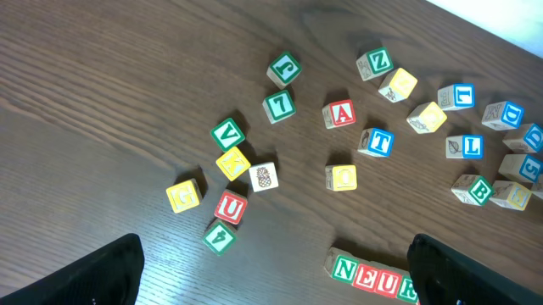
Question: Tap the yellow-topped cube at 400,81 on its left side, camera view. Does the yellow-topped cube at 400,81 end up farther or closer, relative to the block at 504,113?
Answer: Closer.

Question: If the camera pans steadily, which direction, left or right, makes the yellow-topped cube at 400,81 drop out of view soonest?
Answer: Left.

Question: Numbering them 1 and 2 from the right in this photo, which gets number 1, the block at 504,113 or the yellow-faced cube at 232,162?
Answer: The block.

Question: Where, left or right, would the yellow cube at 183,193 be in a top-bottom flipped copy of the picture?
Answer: Left.

